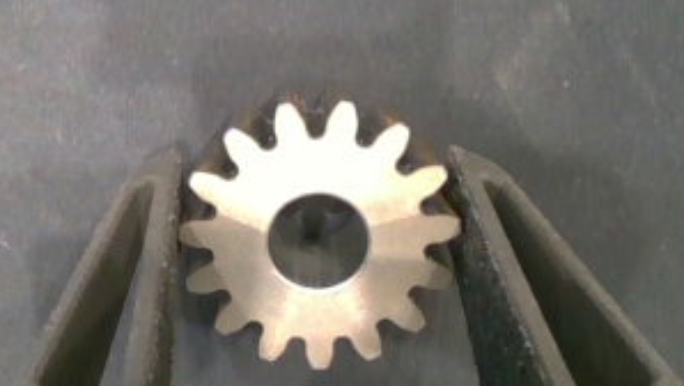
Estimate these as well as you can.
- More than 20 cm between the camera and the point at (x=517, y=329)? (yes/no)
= no
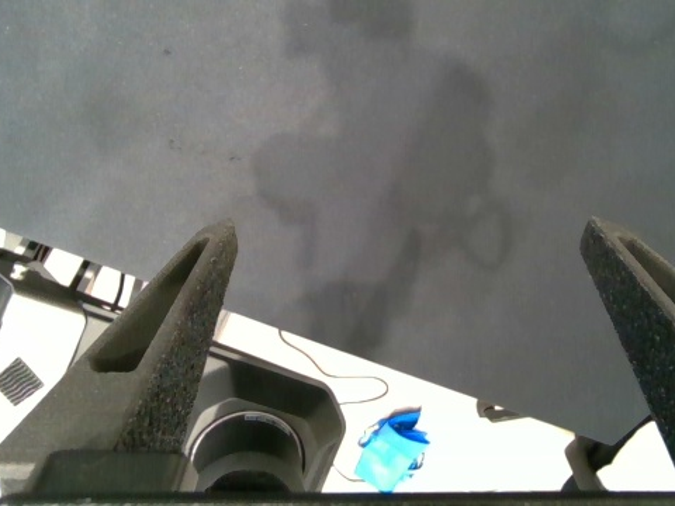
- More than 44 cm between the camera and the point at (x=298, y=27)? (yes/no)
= no
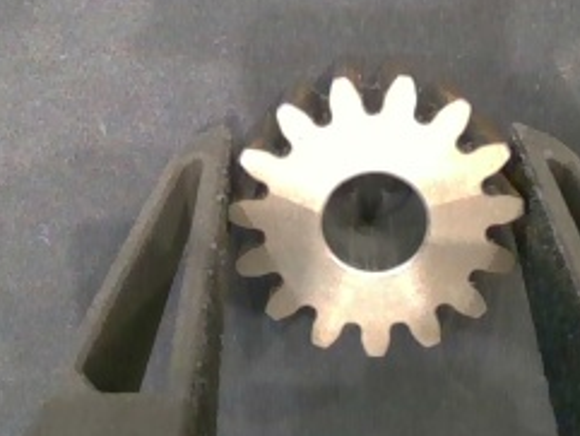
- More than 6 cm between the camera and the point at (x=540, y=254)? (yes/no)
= yes
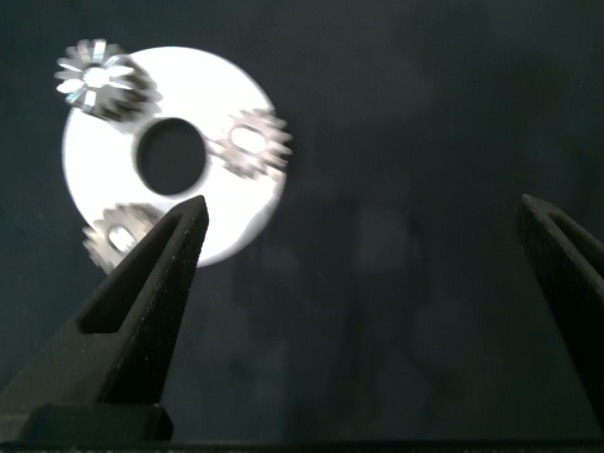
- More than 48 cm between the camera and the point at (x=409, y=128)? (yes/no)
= no
